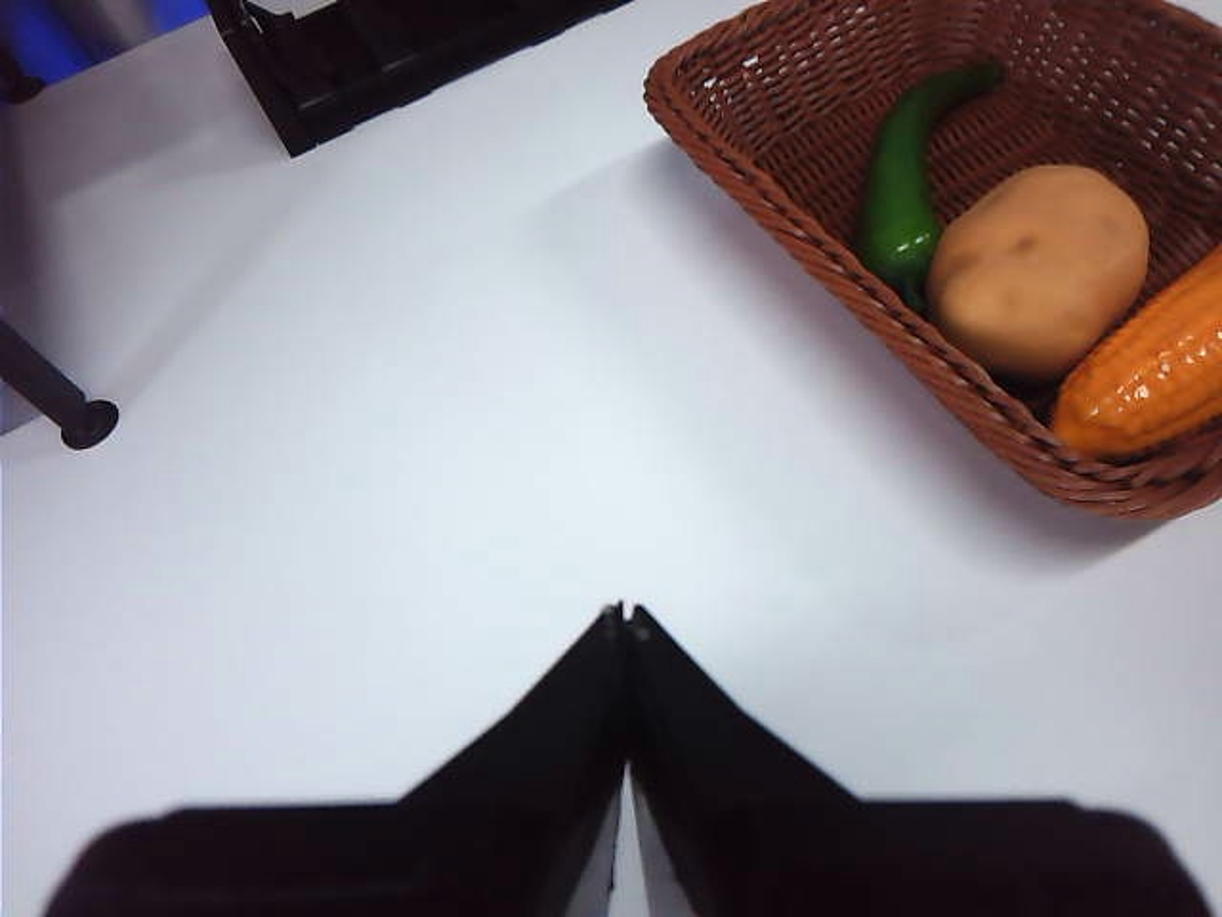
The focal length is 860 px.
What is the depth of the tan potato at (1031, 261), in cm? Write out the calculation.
Real size ≈ 6.3 cm
Edges: (973, 206), (1105, 331)
Apparent size = √((1105 − 973)² + (331 − 206)²) = 182 px
Distance from the camera = focal length × real size ÷ apparent size = 860 × 6.3 ÷ 182 = 29.8 cm
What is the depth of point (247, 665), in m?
0.340
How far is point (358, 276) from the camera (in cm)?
45.6
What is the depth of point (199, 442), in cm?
41.0
